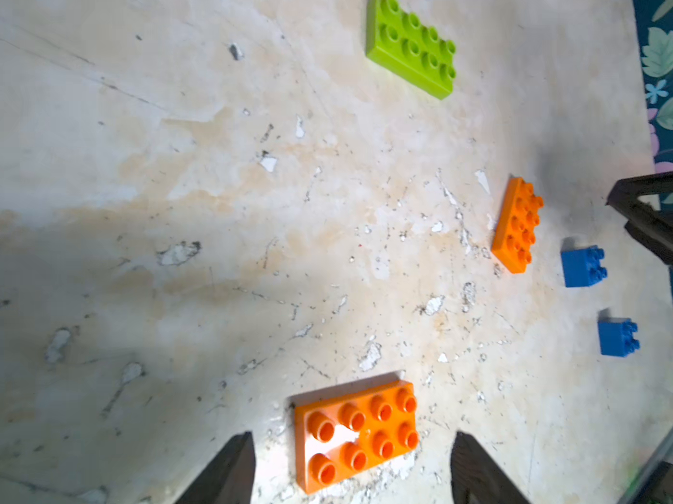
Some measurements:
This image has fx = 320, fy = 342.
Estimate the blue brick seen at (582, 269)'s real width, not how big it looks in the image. around 3.4 cm
